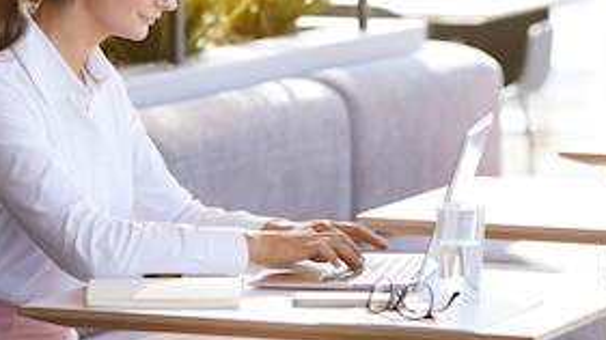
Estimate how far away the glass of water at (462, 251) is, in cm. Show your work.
Edge pixels: (470, 201), (463, 301)
Physical span ~ 13.6 cm
Span in the image = sqrt((470 - 463)**2 + (301 - 201)**2) = 100 px
Focal length ~ 3230 px
Depth = focal length * physical span / span in the image = 3230 * 13.6 / 100 = 439.3 cm
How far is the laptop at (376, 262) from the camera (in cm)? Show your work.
Edge pixels: (255, 284), (494, 116)
Physical span ~ 41.4 cm
Span in the image = sqrt((494 - 255)**2 + (284 - 116)**2) = 292 px
Depth = focal length * physical span / span in the image = 3230 * 41.4 / 292 = 458.0 cm
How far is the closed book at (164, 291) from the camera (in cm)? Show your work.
Edge pixels: (84, 291), (244, 291)
Physical span ~ 21.3 cm
Span in the image = 244 - 84 = 160 px
Depth = focal length * physical span / span in the image = 3230 * 21.3 / 160 = 430.0 cm
